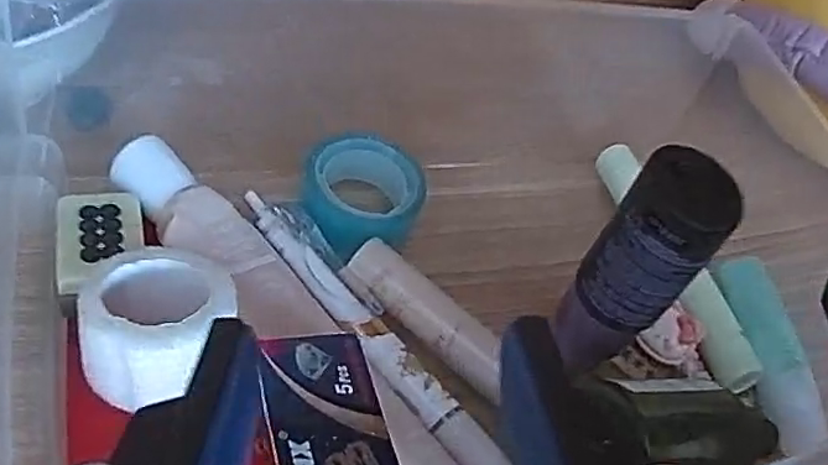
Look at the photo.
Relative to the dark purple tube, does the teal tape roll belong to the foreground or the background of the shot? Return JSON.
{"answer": "the background"}
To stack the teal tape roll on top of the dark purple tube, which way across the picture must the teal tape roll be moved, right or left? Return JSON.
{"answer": "right"}
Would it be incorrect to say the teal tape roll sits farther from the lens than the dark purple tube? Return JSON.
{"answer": "no"}
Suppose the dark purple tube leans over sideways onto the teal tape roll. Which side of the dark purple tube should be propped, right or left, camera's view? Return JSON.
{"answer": "left"}
